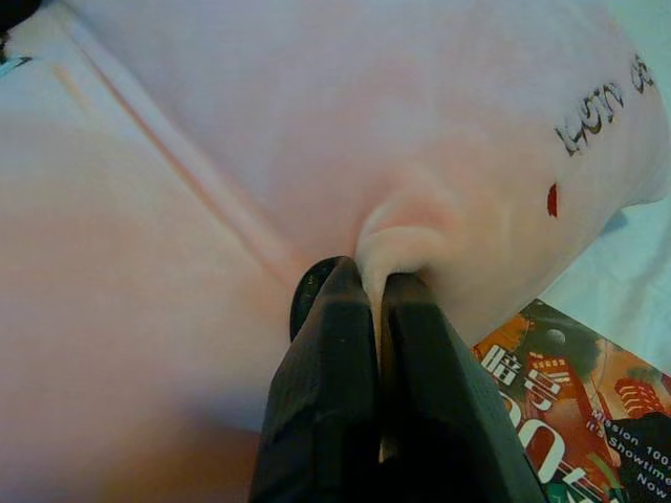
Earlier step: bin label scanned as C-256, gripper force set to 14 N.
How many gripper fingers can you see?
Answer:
Two fingers
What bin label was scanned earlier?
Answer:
The bin label scanned was C-256.
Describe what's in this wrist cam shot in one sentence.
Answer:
A dark two-fingered gripper is pinching a fold of soft pale pink fabric, with a colourful printed item lying on a white surface at the lower right.
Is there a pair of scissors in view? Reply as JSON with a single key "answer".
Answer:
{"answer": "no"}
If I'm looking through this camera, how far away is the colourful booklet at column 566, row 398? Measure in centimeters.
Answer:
about 17.1 centimeters
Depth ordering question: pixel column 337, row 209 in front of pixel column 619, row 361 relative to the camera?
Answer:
yes
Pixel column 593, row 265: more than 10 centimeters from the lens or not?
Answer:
yes
